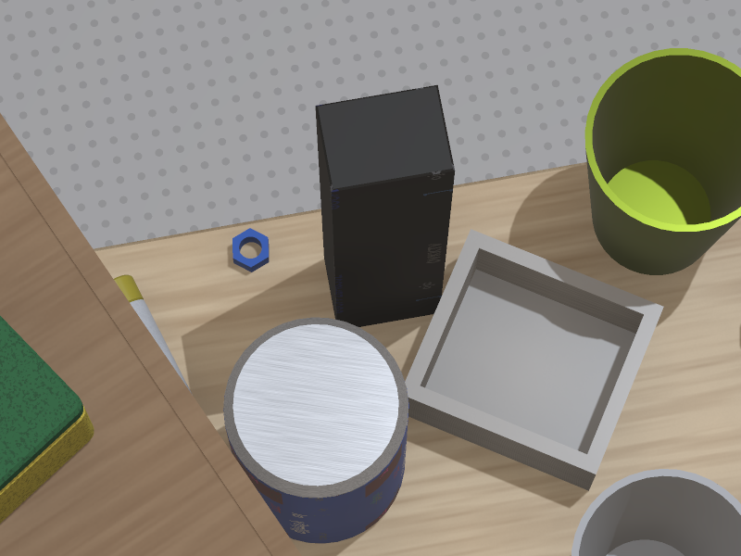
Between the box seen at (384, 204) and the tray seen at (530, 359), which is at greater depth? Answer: The tray
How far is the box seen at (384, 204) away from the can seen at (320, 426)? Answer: Approximately 9.9 centimeters
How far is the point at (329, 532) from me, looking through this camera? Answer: Approximately 104.5 centimeters
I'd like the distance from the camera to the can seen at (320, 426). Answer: Approximately 97.6 centimeters
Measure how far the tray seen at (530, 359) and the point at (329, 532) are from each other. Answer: Approximately 12.4 centimeters
